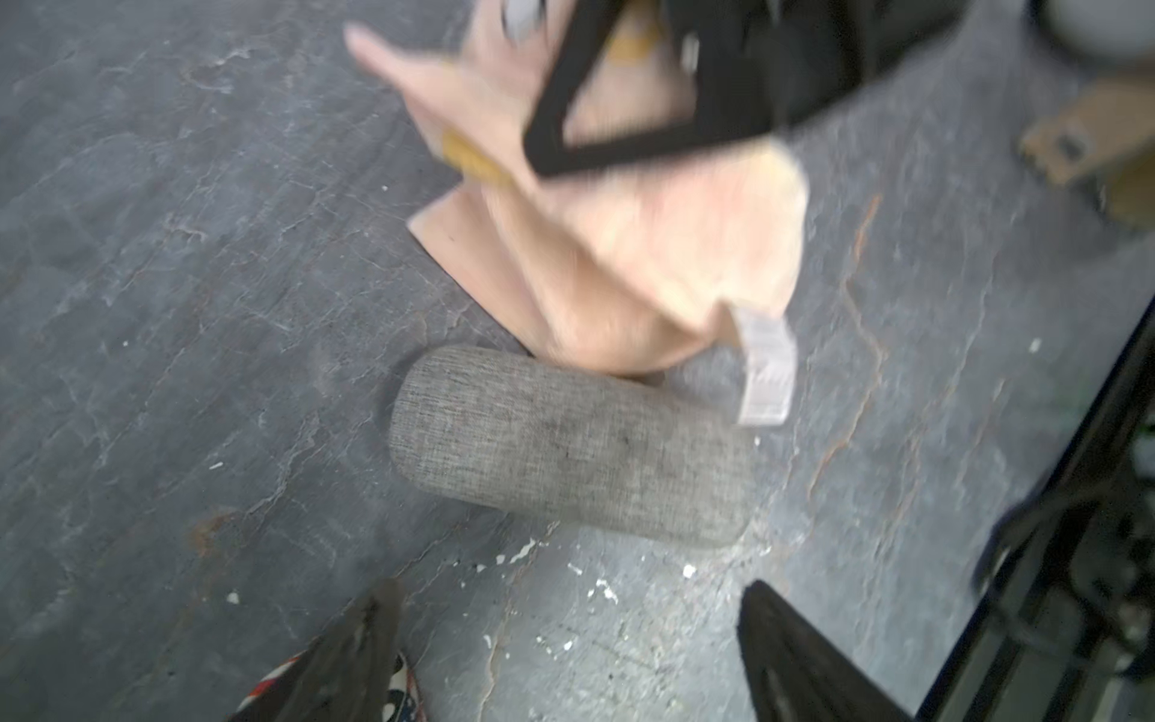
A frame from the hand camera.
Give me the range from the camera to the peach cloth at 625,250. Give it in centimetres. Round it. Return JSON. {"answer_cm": 13}
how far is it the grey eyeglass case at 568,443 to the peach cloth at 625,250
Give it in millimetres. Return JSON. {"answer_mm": 76}
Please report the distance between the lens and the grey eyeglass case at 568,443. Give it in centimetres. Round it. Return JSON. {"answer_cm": 17}
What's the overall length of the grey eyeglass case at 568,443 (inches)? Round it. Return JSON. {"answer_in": 6}
